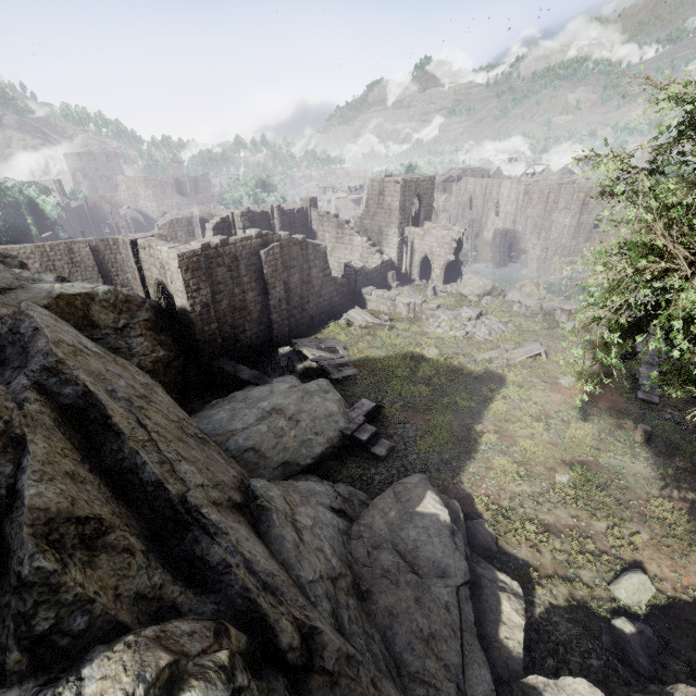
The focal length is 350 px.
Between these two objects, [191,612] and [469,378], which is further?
[469,378]

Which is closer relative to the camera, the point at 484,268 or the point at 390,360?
the point at 390,360

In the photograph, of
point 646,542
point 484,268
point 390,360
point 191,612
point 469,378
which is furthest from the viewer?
point 484,268

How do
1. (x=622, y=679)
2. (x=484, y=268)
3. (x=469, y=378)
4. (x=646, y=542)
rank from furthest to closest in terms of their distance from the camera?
(x=484, y=268) > (x=469, y=378) > (x=646, y=542) > (x=622, y=679)

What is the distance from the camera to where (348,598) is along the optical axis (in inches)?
277

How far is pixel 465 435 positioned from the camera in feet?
47.5

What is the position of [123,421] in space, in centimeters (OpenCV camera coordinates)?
(-465, 152, 721)

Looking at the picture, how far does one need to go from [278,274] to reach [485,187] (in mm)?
55350

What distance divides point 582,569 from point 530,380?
10037 millimetres

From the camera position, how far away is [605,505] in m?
10.9

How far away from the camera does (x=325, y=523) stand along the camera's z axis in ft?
29.7

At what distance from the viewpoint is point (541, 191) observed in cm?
5091

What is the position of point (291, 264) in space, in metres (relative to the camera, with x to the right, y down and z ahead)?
(-3.66, -5.44, 22.75)

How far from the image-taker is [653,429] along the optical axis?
13.9 meters

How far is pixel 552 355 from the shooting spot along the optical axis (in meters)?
20.0

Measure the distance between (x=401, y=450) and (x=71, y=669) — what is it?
38.3 ft

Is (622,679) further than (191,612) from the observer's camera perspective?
Yes

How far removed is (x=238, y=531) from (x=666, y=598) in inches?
412

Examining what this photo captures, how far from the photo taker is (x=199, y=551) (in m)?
5.44

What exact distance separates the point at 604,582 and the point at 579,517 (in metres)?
2.00

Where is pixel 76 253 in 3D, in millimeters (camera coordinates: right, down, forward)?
(-25047, -8684, 32125)

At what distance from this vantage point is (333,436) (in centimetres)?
1384

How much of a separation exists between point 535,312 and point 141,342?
25705 mm
